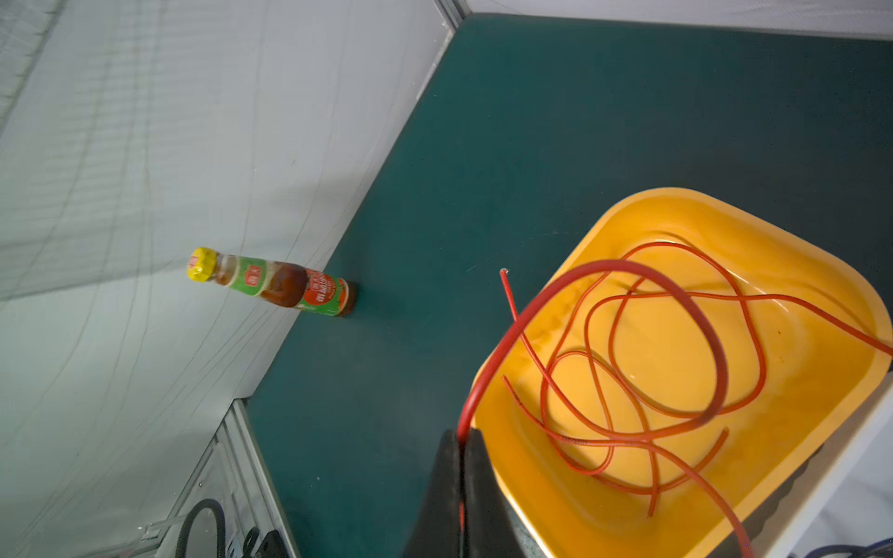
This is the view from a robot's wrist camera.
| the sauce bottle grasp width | 45 mm |
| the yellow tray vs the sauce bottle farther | The sauce bottle |
